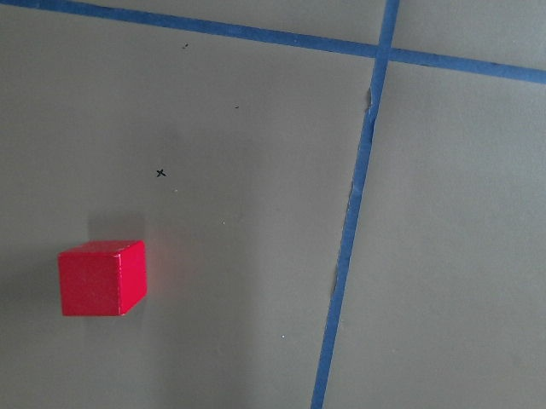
Operator: how far is pixel <355, 31> from pixel <351, 239> in real life
[A] 47 millimeters [B] 169 millimeters [C] 110 millimeters [D] 72 millimeters
Robot: B
Operator: Say the depth of pixel <351, 239>.
[A] 663 millimeters [B] 334 millimeters
Robot: B
Operator: what is distance of pixel <69, 130> to the camera
[A] 1241 millimeters [B] 2383 millimeters [C] 337 millimeters [D] 647 millimeters
Robot: C
